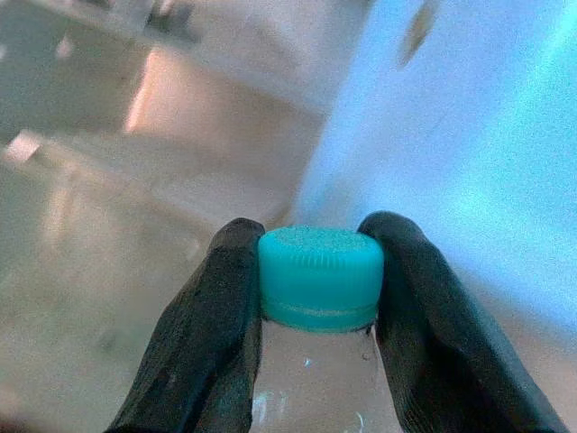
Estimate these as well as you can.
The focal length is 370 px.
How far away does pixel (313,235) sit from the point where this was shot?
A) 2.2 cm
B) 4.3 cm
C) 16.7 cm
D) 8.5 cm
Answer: D
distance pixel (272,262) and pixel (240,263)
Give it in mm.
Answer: 7 mm.
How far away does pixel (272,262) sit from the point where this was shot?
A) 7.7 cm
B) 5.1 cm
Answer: A
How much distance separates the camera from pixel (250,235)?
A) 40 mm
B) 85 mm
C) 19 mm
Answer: B
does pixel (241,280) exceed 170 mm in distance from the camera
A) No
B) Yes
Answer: A
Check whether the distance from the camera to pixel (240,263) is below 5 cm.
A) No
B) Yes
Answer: A
